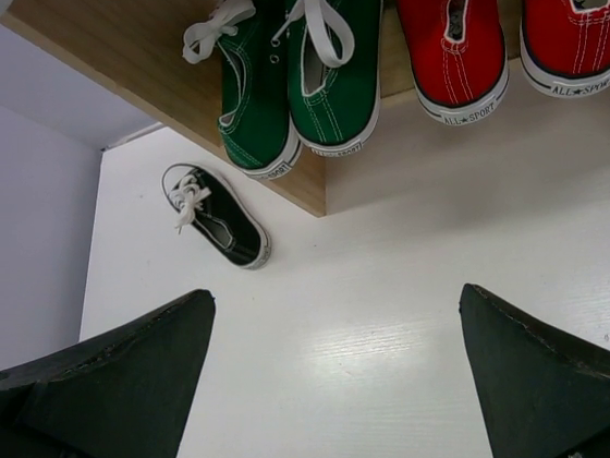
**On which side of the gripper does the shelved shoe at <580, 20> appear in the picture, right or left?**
right

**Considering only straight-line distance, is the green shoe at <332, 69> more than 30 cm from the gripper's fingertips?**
nope

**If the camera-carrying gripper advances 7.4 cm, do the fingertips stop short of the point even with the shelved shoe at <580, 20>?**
yep

